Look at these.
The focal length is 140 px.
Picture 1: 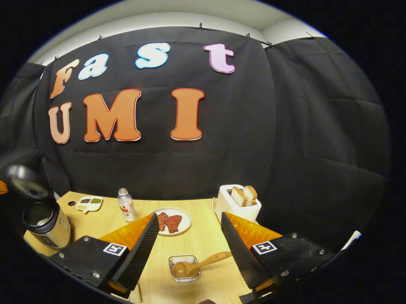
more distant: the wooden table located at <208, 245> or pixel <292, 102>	pixel <292, 102>
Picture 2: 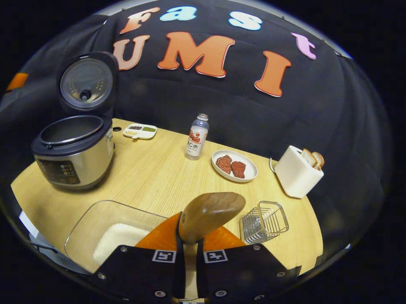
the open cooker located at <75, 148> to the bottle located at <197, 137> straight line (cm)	38.9
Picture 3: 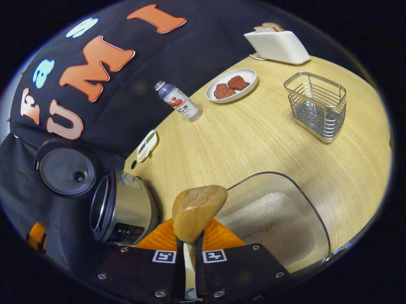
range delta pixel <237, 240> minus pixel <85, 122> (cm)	-47.0
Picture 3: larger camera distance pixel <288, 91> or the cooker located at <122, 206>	cooker located at <122, 206>
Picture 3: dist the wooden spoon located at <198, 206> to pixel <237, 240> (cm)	5.0
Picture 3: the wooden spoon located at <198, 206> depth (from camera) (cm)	8.3
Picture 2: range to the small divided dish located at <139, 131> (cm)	61.9
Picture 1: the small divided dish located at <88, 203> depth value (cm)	49.8
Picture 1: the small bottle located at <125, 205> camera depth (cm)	43.7
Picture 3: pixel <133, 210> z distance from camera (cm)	24.4
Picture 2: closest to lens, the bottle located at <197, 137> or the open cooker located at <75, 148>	open cooker
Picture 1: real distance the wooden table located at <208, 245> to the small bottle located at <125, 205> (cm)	37.2
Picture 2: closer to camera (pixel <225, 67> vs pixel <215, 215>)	pixel <215, 215>
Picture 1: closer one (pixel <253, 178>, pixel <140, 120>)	pixel <140, 120>
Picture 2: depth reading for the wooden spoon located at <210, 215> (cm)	7.3
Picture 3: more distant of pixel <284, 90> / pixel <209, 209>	pixel <284, 90>
